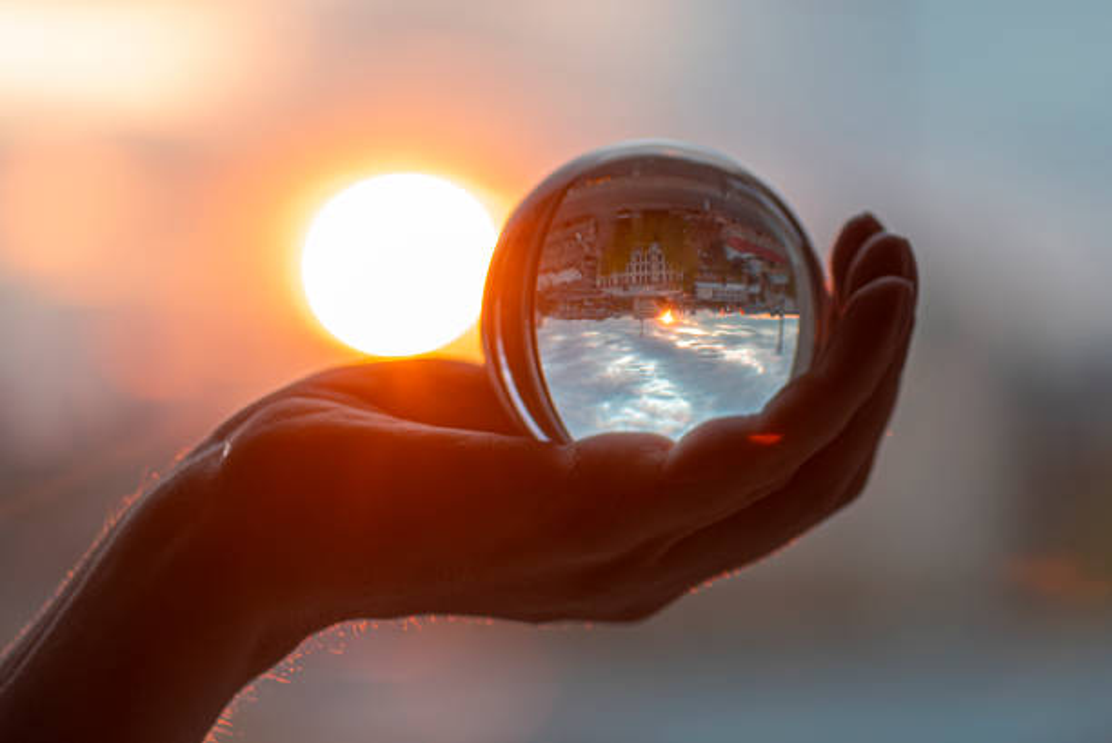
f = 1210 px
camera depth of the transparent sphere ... 27.5 cm
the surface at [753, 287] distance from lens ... 27.6 cm
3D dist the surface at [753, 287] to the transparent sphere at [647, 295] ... 2.4 cm
